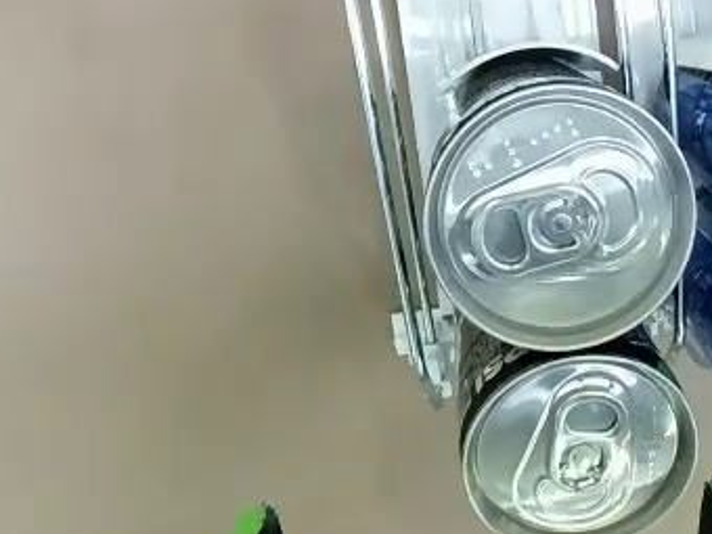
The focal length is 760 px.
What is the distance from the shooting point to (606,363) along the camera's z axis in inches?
5.85

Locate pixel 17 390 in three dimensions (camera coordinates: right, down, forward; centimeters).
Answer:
(-15.4, 5.4, 31.7)

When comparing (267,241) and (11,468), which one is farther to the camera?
(11,468)

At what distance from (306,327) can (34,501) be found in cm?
17.4

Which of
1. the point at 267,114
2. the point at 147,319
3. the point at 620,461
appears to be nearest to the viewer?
the point at 620,461

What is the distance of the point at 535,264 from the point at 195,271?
0.575 ft

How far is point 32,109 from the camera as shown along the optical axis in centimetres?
27.3

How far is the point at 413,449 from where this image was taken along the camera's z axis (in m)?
0.30

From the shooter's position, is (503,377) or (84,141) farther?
(84,141)

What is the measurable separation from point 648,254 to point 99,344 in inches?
9.28

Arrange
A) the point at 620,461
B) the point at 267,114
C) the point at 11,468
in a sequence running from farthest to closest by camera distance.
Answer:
the point at 11,468
the point at 267,114
the point at 620,461

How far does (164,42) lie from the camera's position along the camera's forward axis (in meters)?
0.26

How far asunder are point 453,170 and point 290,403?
7.28 inches

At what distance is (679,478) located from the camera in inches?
6.07

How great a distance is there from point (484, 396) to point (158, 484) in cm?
21.9

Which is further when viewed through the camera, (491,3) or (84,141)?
(84,141)

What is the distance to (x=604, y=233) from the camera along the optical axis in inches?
5.41

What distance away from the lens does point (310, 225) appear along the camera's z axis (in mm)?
276

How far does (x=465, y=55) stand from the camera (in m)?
0.24

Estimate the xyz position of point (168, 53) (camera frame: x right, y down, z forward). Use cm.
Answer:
(-6.8, -7.6, 26.0)

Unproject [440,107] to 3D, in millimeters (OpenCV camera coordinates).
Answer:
(28, -54, 251)

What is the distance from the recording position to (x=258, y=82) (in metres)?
0.26
